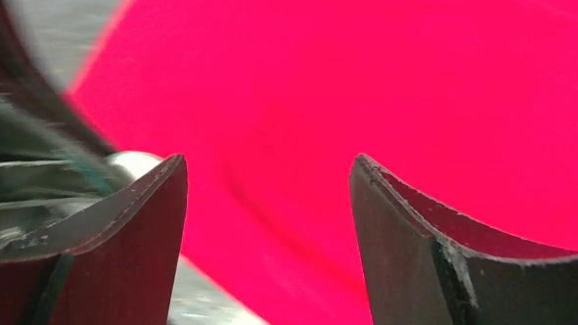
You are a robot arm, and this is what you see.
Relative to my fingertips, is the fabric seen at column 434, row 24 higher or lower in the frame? Higher.
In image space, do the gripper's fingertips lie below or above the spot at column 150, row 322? Above.
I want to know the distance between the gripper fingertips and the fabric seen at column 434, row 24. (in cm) 24.5 cm.
